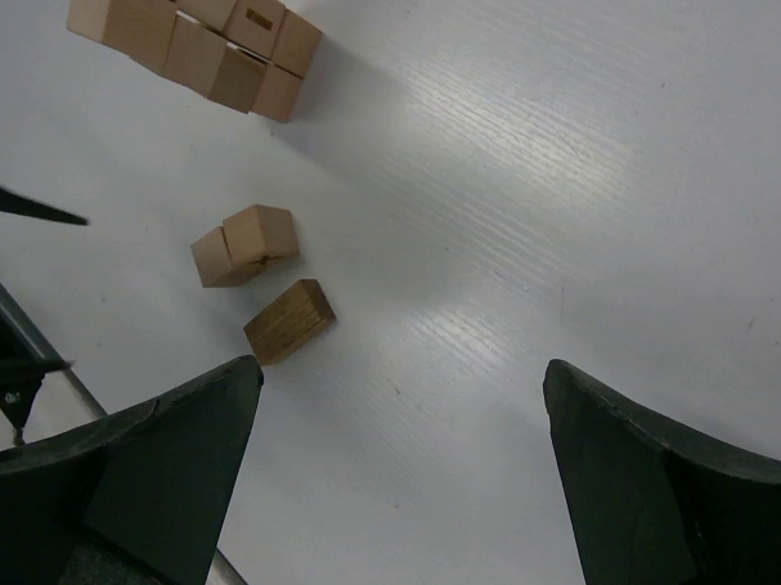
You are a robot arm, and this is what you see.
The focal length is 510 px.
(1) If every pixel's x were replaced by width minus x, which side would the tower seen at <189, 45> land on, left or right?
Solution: right
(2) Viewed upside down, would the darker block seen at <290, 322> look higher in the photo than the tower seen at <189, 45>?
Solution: yes
